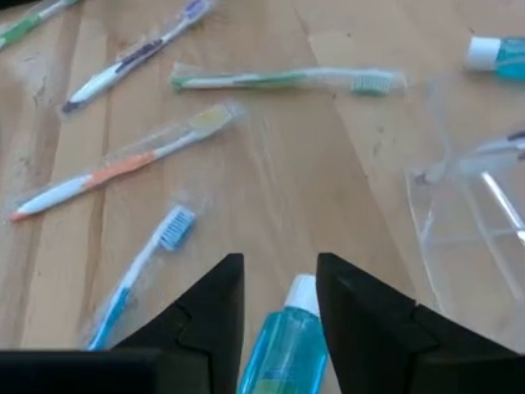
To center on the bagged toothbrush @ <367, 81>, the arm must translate right.
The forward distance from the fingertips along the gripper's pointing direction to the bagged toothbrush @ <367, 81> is 0.23 m.
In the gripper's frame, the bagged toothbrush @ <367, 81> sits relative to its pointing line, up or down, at 0.03 m up.
